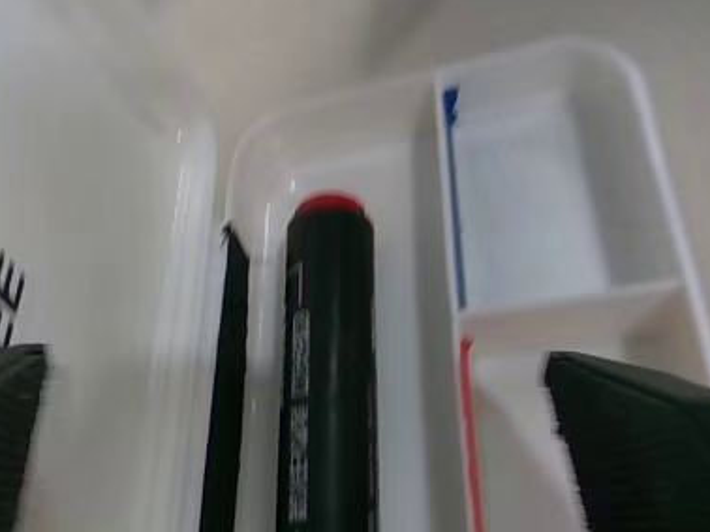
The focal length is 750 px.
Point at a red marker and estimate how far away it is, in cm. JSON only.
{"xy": [325, 491], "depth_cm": 14.4}
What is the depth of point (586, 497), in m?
0.092
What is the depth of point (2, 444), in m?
0.085
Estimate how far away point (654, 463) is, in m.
0.076
